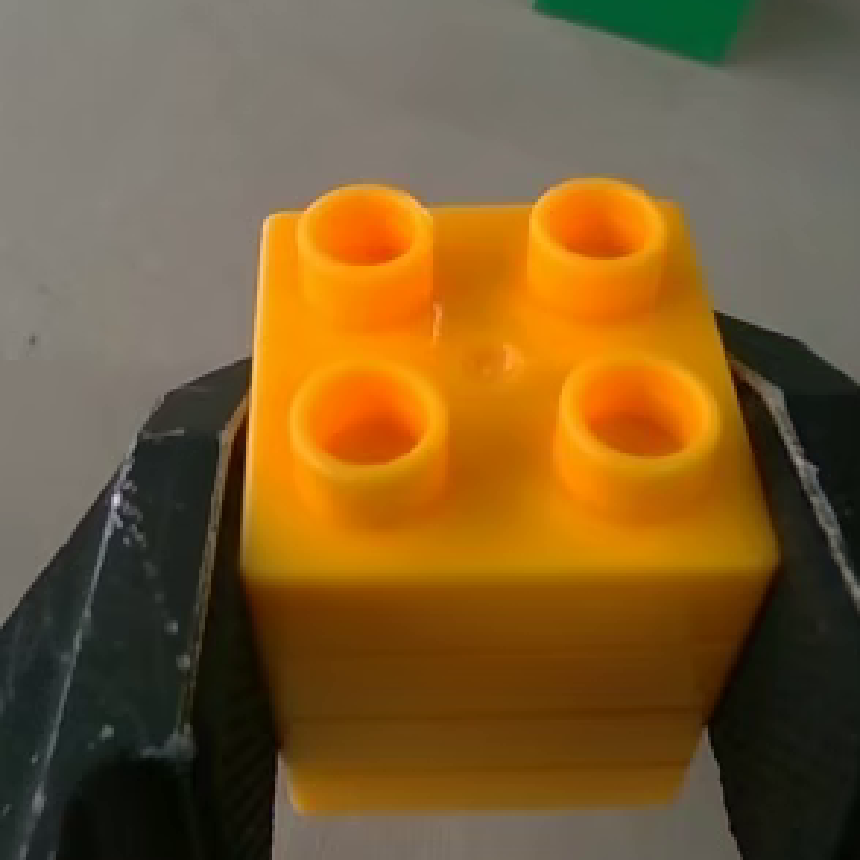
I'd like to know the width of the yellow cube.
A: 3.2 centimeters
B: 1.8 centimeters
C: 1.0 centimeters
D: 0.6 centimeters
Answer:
A
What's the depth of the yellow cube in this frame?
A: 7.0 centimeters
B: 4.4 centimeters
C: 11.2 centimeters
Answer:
A
